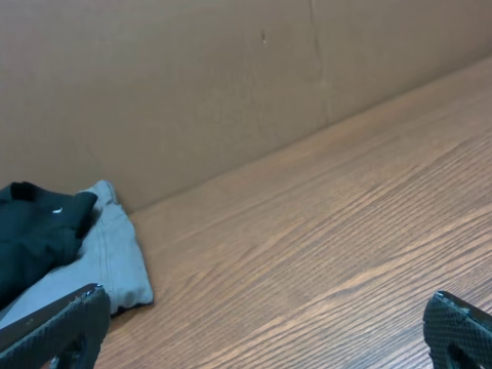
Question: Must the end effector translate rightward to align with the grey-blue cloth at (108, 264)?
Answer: no

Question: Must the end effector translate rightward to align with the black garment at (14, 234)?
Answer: no

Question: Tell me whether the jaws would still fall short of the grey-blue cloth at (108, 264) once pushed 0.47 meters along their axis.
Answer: no

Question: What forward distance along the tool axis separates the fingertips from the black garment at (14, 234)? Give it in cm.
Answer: 24.5 centimeters

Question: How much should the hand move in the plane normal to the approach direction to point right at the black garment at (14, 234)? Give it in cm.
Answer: 29.4 centimeters left, 14.6 centimeters down

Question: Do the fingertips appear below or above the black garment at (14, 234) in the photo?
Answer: below

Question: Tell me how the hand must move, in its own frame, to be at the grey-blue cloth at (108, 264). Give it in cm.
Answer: 18.5 centimeters left, 17.6 centimeters down, 22.9 centimeters forward

